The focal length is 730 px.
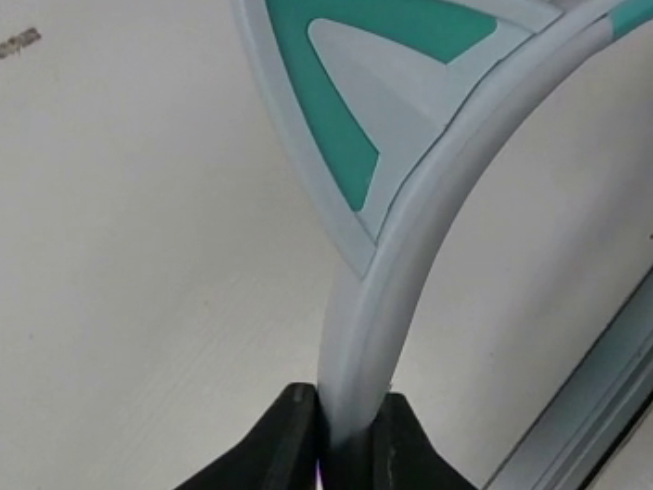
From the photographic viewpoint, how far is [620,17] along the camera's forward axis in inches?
4.83

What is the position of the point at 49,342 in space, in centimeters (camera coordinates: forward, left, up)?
(43.9, 16.4, -5.9)

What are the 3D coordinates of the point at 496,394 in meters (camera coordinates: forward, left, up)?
(0.386, -0.092, -0.081)

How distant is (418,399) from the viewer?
393 mm

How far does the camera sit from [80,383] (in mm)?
431

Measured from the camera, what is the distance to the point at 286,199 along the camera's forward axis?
426mm

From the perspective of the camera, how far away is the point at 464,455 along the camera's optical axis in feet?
1.257

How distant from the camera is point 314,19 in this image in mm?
118

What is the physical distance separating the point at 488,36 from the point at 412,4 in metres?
0.014

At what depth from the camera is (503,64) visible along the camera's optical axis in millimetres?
122

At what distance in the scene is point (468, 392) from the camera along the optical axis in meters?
0.389

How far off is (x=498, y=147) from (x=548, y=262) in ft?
0.925

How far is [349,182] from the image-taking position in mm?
122

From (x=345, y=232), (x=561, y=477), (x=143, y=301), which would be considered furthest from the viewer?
(x=143, y=301)

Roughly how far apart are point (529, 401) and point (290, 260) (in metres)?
0.155

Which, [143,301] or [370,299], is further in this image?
[143,301]

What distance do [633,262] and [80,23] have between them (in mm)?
356

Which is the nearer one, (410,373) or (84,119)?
(410,373)

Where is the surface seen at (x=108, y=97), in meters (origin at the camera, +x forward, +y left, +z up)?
(0.458, 0.130, 0.087)

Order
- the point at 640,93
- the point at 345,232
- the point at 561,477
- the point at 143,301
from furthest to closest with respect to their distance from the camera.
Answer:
1. the point at 143,301
2. the point at 640,93
3. the point at 561,477
4. the point at 345,232

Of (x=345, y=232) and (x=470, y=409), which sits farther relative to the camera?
(x=470, y=409)

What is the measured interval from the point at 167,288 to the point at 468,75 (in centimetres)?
33.4

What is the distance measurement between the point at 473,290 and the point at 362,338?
0.928ft
